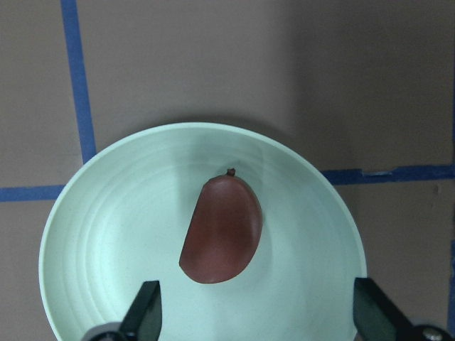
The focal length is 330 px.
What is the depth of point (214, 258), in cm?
18.0
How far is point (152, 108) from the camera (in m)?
0.209
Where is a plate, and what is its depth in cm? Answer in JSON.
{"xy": [117, 224], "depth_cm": 21.8}
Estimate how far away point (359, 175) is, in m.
0.210
